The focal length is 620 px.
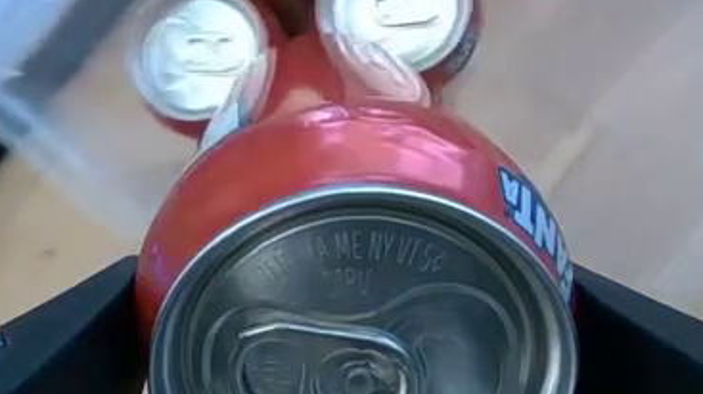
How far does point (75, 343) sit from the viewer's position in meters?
0.071

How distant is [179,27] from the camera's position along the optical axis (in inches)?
9.72

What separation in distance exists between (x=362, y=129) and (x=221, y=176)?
0.064 feet

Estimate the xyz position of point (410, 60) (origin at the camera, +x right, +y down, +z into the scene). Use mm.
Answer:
(21, -50, 232)

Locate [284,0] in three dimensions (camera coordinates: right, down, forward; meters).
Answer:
(-0.029, -0.083, 0.260)

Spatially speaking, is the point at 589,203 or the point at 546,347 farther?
the point at 589,203

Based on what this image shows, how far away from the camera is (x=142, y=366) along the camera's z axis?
0.094 meters

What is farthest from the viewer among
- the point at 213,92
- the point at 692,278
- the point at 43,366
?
the point at 692,278

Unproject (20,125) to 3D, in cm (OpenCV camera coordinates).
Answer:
(-21.3, -4.6, 37.1)

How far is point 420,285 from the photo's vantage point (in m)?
0.077

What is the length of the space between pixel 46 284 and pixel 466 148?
0.357 m

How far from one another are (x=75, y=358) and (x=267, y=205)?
30 millimetres

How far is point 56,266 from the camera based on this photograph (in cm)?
36.8

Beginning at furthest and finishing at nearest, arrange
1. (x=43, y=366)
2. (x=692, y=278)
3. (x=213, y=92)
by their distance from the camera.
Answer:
(x=692, y=278) → (x=213, y=92) → (x=43, y=366)

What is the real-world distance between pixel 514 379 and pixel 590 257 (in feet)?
0.924

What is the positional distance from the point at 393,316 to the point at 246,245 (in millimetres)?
20

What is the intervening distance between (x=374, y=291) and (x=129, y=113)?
0.327 meters

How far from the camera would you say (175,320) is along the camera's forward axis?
75 mm

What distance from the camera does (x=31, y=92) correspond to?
1.218 feet

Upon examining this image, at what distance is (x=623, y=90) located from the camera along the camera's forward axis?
1.132 ft

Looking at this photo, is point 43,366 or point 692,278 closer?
point 43,366

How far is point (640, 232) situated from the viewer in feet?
1.125

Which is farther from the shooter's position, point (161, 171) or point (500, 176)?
point (161, 171)
